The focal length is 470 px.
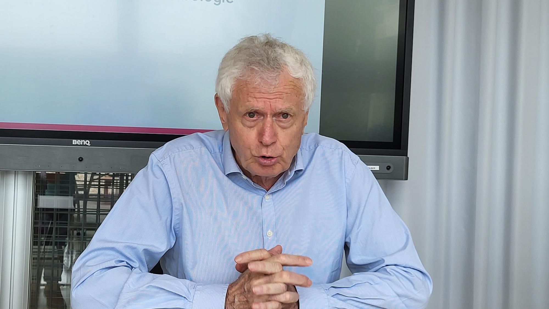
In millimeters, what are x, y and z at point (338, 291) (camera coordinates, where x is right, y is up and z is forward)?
(155, -334, 1153)

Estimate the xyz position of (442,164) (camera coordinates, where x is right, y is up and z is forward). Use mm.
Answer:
(760, -45, 2148)

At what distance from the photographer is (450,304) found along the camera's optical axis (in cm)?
216

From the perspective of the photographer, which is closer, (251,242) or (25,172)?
(251,242)

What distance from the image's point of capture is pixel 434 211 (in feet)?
7.09

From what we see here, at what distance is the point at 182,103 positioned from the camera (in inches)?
74.4

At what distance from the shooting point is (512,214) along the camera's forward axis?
212cm

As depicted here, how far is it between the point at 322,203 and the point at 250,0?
0.96m

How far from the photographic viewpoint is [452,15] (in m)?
2.12

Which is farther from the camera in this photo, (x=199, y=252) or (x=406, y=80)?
(x=406, y=80)

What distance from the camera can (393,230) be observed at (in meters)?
1.31

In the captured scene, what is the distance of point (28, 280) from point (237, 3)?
145cm

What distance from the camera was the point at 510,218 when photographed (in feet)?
7.03

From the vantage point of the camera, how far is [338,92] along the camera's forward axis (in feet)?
6.48

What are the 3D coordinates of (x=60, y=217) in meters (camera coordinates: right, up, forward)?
(-0.92, -0.27, 2.04)

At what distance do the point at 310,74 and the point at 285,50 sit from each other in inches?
3.8

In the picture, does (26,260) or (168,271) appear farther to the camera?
(26,260)

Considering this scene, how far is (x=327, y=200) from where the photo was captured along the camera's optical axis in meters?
1.37

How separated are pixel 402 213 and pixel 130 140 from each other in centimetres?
123

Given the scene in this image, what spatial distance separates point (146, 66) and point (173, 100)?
166 millimetres

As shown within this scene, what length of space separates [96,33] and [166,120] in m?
0.42
